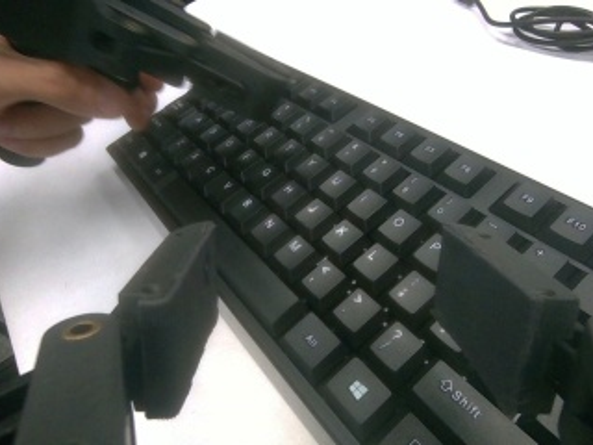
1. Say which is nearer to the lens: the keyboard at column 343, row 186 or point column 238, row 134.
keyboard at column 343, row 186
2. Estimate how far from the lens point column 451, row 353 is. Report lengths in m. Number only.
0.133
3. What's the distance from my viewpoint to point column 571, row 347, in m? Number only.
0.066
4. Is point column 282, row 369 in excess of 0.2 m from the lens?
no
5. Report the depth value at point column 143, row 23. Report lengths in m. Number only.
0.149
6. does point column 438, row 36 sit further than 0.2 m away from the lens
yes
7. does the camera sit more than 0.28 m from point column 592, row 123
no
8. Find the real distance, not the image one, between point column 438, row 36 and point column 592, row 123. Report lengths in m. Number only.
0.126
